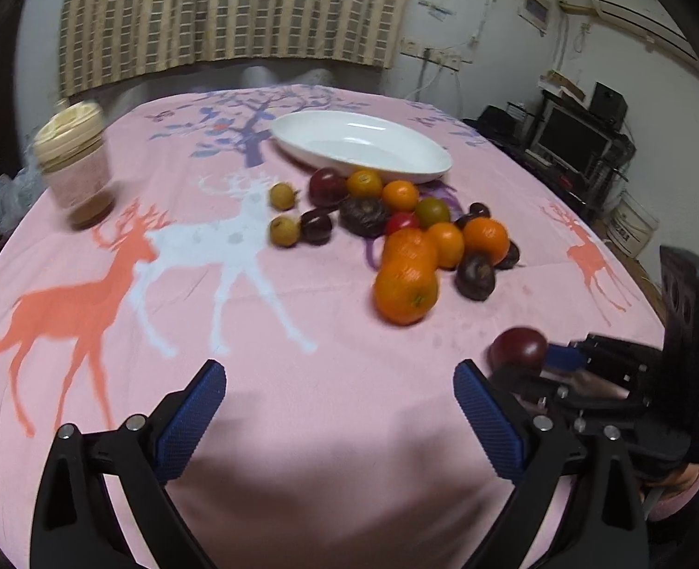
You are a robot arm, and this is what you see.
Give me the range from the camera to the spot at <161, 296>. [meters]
The range from the camera to the spot at <161, 296> is 0.166 m.
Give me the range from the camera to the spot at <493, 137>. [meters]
The range from the camera to the spot at <493, 137> is 1.102 m.
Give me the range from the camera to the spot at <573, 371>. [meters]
The range from the camera to the spot at <573, 371> is 0.150 m.
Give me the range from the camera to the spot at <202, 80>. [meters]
The range from the camera to the spot at <202, 80> is 0.820 m.
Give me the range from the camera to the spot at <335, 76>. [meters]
The range from the camera to the spot at <335, 76> is 0.994 m.
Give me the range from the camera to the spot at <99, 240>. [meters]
The range from the camera to the spot at <99, 240> is 0.189 m.
